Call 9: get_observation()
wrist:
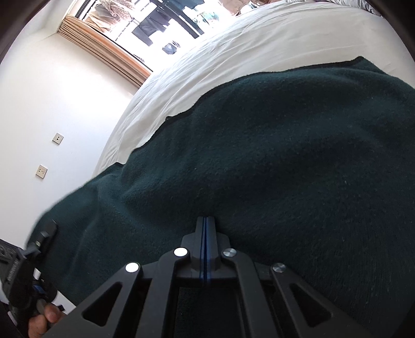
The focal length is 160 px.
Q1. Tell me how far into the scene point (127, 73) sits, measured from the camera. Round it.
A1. That's 1.7 meters.

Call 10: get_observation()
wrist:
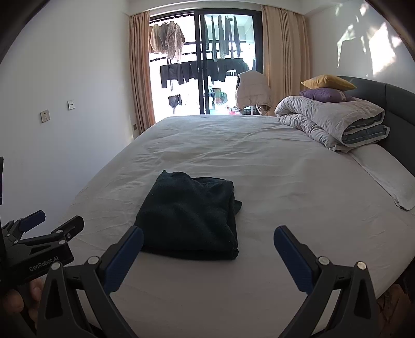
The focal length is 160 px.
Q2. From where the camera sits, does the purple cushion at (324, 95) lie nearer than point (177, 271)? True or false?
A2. false

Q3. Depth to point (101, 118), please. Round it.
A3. 1.7 meters or so.

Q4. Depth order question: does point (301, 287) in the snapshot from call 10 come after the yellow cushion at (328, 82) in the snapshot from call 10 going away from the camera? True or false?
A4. false

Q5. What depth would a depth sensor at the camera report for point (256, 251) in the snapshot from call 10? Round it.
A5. 0.4 meters.

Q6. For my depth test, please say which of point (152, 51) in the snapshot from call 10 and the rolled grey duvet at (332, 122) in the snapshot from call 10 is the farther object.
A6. Point (152, 51) in the snapshot from call 10, by depth.

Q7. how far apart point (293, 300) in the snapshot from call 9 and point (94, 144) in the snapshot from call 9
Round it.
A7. That's roughly 1.8 meters.

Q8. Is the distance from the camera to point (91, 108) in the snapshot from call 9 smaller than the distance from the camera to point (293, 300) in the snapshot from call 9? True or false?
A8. false

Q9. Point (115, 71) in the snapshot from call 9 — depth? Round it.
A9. About 1.6 meters from the camera.

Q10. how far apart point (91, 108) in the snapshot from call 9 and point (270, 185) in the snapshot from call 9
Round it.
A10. roughly 2.0 meters

